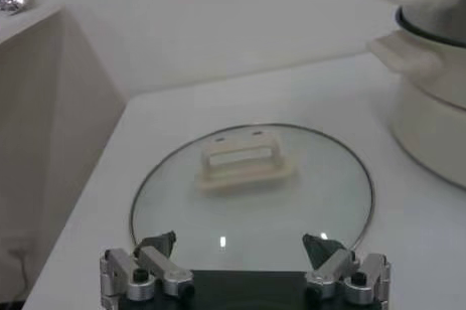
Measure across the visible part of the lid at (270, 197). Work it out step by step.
Actual span: about 28.1 cm
Opposite edges: (135, 197), (373, 197)
Apparent span = 373 - 135 = 238 px
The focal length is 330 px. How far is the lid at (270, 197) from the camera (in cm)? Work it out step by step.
Distance from the camera = focal length * actual span / apparent span = 330 * 28.1 / 238 = 39.0 cm
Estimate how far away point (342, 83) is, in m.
0.568
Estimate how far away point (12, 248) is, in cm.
99.4
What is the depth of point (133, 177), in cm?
46.3
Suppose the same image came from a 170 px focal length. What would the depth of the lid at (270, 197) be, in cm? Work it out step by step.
Distance from the camera = focal length * actual span / apparent span = 170 * 28.1 / 238 = 20.1 cm
